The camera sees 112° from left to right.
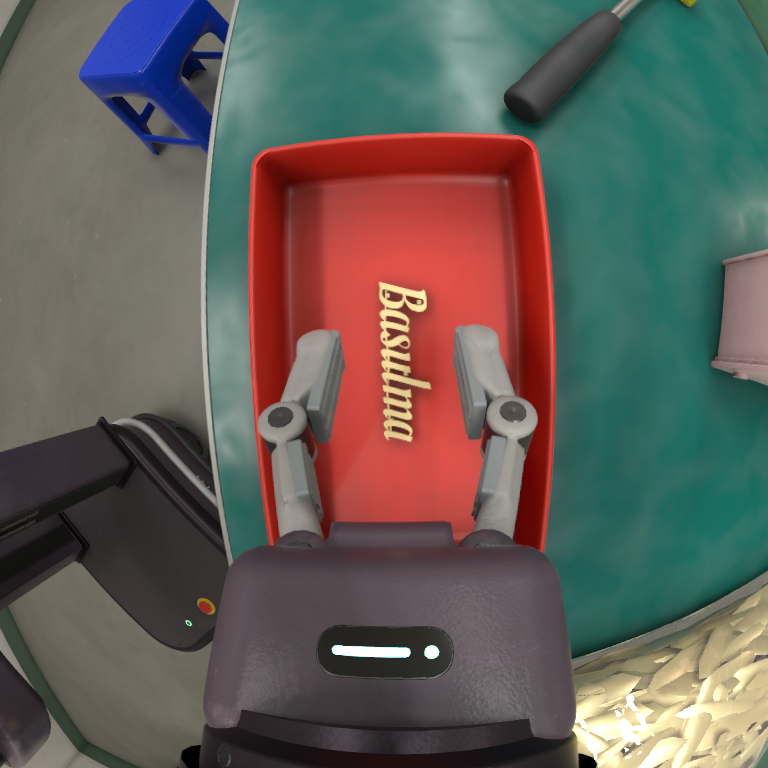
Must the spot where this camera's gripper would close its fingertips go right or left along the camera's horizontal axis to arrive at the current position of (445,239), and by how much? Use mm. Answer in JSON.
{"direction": "right", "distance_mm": 25}

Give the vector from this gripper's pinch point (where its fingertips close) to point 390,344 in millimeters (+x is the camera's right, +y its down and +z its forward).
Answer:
(-1, -12, 57)

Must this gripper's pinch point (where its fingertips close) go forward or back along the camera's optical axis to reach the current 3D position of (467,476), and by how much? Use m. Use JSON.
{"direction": "forward", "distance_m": 0.066}

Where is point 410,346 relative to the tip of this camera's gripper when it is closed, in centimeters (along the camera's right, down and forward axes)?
(0.8, -1.2, 6.2)

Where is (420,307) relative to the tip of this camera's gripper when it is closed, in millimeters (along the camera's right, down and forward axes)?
(12, -29, 55)

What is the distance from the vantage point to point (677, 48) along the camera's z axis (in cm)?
15.0

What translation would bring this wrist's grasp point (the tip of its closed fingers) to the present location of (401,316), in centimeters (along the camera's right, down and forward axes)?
(0.4, -2.5, 5.6)

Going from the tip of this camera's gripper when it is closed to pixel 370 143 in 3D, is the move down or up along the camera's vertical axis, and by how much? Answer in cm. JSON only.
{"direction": "up", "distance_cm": 9.3}

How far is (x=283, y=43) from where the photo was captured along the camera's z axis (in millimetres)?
172

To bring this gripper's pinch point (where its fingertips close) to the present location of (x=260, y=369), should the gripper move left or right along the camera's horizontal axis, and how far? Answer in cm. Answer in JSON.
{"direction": "left", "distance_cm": 5.4}

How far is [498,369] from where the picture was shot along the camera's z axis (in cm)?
10.5

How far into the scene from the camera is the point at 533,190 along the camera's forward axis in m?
0.141

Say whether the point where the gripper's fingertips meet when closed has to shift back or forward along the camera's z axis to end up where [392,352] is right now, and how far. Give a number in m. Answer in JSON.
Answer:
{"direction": "forward", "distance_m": 0.057}

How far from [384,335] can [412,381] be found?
0.080ft

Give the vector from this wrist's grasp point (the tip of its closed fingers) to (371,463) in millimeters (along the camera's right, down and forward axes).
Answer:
(-10, 44, 69)

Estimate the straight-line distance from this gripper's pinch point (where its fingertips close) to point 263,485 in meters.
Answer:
0.080

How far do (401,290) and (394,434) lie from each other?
0.216 feet

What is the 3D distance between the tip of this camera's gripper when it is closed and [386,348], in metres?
0.059

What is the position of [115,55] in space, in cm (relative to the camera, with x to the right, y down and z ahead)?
(-57.6, -70.5, 49.1)
